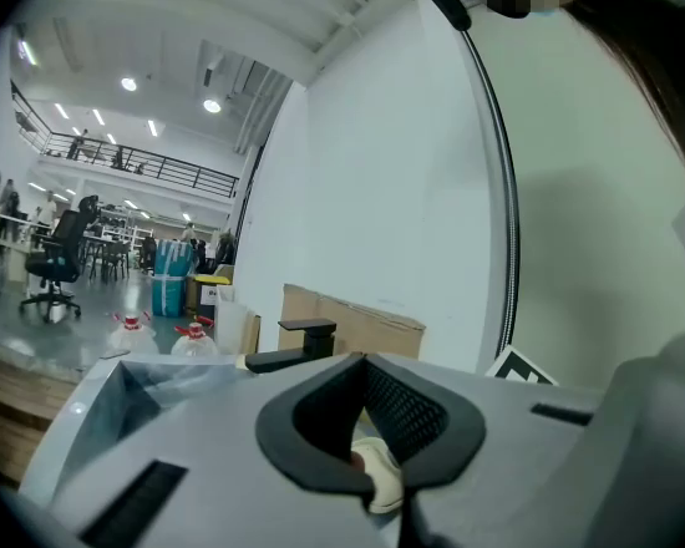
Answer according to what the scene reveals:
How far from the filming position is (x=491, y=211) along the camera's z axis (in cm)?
21.0

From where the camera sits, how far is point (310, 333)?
0.331m

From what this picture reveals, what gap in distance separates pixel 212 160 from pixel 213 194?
44.51 inches

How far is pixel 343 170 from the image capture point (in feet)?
1.827

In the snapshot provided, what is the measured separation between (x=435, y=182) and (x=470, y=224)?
0.109 m

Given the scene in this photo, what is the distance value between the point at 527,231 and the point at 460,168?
26.0 centimetres

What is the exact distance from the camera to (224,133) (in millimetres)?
4482

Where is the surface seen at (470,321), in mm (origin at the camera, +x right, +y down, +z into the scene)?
(174, 69, 221)

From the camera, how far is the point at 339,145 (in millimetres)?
613

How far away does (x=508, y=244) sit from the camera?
0.340 m

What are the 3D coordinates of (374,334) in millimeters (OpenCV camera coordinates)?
(59, 115, 344)

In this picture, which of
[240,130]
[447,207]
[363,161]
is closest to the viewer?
[447,207]

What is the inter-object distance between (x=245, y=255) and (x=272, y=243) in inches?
32.38

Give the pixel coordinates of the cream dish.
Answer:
[377, 472]

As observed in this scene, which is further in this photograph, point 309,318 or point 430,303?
point 309,318

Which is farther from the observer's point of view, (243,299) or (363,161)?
(243,299)

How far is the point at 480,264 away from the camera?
0.218 metres

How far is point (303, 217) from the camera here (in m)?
0.746
